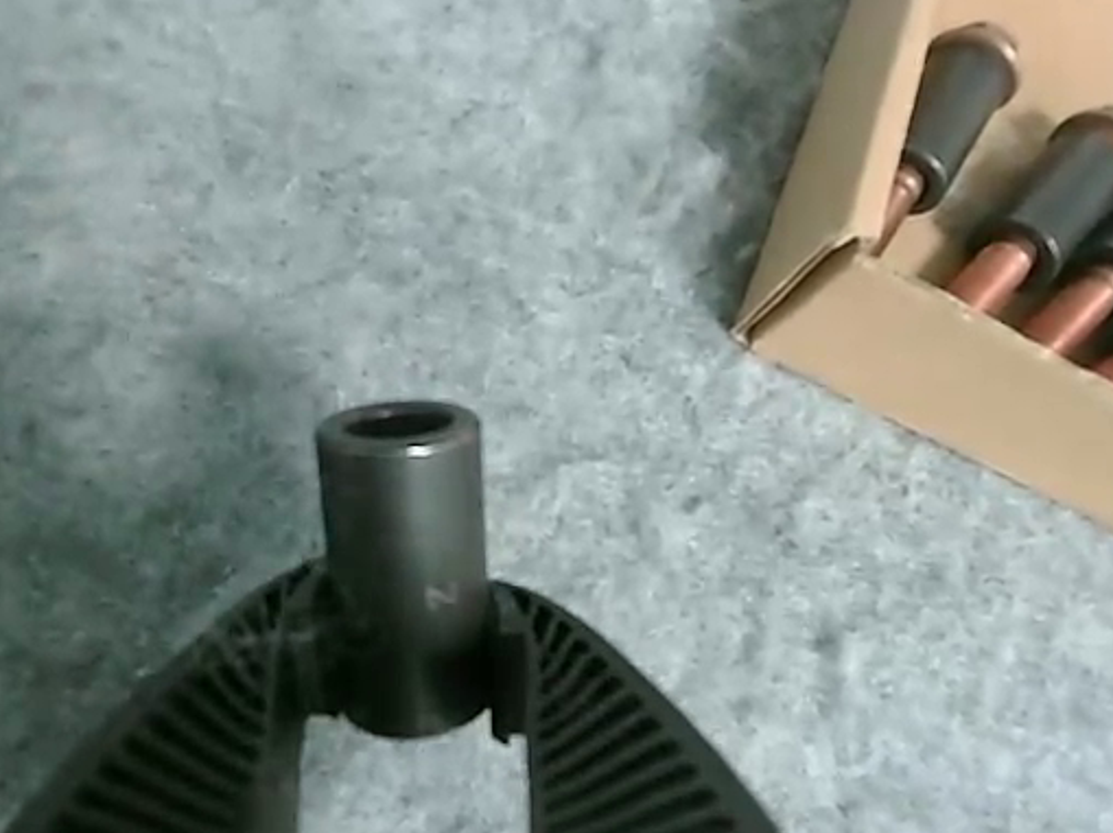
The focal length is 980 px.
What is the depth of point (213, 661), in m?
0.099
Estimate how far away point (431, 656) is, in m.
0.105
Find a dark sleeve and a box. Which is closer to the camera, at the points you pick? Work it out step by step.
Dark sleeve: at (401, 554), depth: about 10.1 cm
Box: at (967, 355), depth: about 16.4 cm
Compare the depths: 10.1 < 16.4
Answer: dark sleeve
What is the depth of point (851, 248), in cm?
15.6
